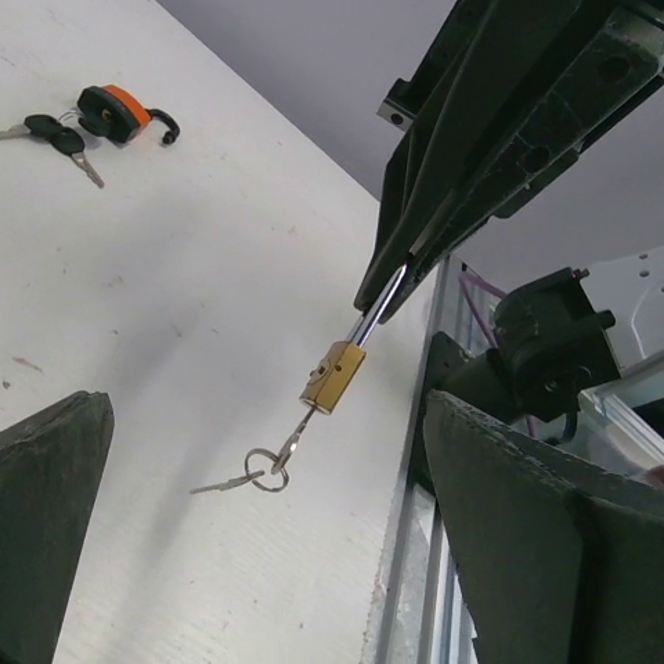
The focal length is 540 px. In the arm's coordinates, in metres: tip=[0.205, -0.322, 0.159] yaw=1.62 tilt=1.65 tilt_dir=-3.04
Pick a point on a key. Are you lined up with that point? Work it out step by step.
Key: at (67, 141)
Going straight down, the gripper lands at: (85, 570)
Error right in the image ≈ -0.090 m
Error up in the image ≈ 0.269 m
Image right, in the arm's axes = (cos(yaw), sin(yaw)) = (cos(1.62), sin(1.62)) = (-0.049, 0.999)
Image up, in the arm's axes = (-sin(yaw), cos(yaw)) = (-0.999, -0.049)
Move = error right · image right + error up · image up = -0.090 · (-0.049, 0.999) + 0.269 · (-0.999, -0.049) = (-0.264, -0.103) m
Goal = tip + move = (0.205, -0.322) + (-0.264, -0.103) = (-0.059, -0.425) m
Distance to move = √((-0.264)² + (-0.103)²) = 0.283 m
Lined up (within 0.02 m)? 0.283 ≥ 0.02, so no
